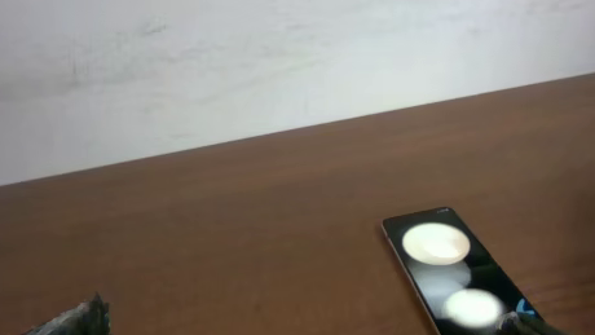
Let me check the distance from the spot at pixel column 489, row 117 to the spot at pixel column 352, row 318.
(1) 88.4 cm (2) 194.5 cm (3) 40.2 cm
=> 3
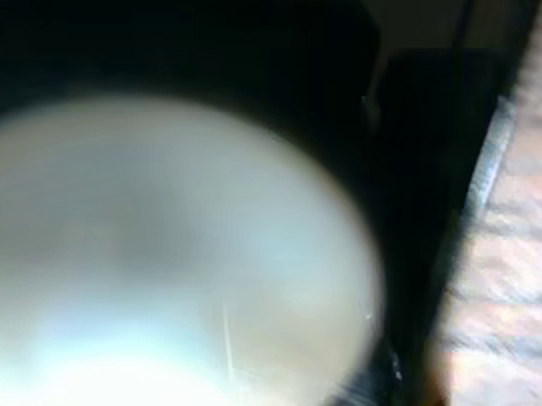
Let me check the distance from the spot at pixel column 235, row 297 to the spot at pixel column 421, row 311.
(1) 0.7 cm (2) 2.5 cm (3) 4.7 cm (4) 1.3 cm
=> 2
